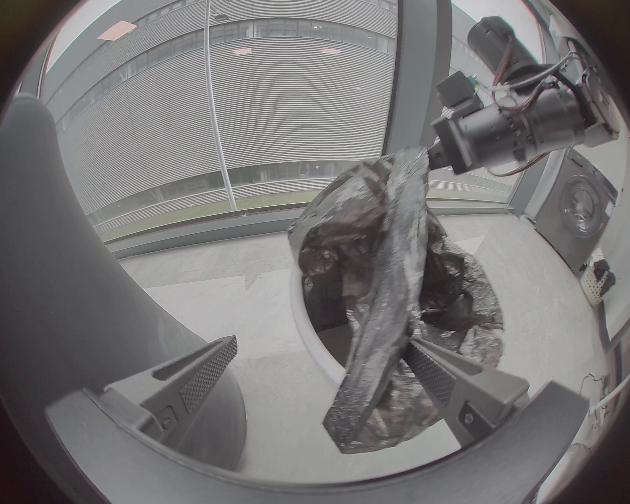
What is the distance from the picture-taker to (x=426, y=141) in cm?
37.4

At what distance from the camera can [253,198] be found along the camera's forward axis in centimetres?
56.1

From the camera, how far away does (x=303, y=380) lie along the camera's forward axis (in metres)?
0.268

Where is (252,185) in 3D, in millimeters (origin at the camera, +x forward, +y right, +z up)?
(532, -209, 225)

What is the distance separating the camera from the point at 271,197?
57.7 centimetres

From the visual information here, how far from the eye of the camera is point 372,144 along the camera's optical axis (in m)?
0.520

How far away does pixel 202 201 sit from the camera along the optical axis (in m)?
0.515

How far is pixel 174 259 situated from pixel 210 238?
0.146m

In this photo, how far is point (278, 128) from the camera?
43.0 cm

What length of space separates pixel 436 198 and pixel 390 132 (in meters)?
0.478

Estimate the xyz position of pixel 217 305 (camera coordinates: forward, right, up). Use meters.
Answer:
(0.369, -0.237, -0.128)

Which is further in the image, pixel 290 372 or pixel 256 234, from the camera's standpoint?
pixel 256 234

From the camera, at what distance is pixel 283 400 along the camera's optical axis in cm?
23.9

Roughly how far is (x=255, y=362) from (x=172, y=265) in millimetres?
418

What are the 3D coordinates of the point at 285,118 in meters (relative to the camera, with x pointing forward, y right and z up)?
(0.417, -0.085, 0.393)

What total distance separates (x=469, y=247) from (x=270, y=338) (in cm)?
79.6

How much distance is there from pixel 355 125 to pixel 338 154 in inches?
4.51

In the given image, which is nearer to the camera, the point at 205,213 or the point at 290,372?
the point at 290,372

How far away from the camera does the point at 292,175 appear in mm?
544

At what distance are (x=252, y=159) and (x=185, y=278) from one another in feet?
1.353
